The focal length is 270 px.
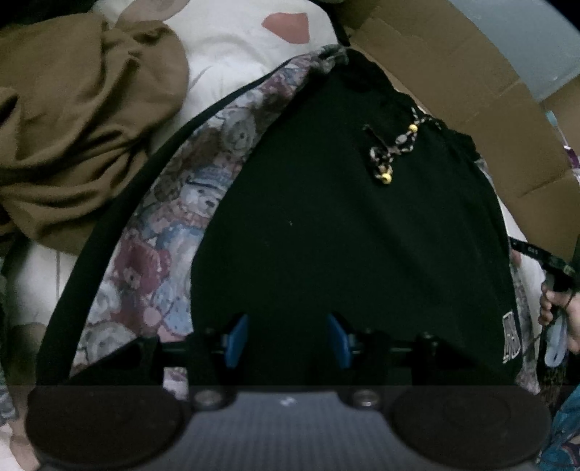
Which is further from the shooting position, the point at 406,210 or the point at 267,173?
the point at 406,210

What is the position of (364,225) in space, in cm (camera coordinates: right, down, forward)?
(7.0, -2.5, 23.8)

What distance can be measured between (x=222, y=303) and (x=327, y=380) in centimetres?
9.6

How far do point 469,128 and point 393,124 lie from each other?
299 mm

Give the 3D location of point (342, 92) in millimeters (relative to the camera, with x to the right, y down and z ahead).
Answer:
(64, -191, 272)

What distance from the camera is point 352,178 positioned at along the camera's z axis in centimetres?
24.6

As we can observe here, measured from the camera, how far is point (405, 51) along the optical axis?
39.7 cm

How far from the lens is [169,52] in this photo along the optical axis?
18.4cm

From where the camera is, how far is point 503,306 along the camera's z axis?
1.047 feet

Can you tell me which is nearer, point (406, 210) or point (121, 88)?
point (121, 88)

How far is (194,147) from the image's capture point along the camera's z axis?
168 millimetres

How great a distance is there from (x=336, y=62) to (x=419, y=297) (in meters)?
0.30

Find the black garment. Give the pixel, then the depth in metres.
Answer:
(344, 225), 0.229 metres

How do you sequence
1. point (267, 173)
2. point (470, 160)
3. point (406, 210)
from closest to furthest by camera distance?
point (267, 173) → point (406, 210) → point (470, 160)

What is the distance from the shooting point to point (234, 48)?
229 mm

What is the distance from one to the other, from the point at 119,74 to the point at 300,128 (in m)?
0.17

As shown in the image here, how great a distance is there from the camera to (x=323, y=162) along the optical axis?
0.776 ft

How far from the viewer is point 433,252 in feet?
0.87
